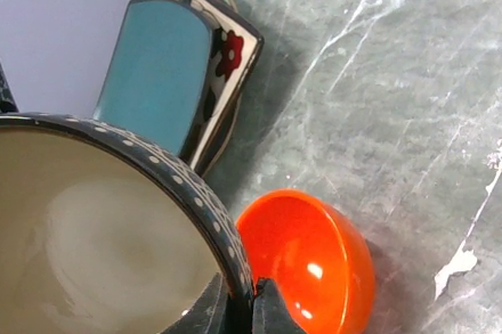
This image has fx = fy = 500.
- the orange bowl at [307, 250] L/R of the fingertips: right
- TCP to the orange bowl along tool axis: 4.3 inches
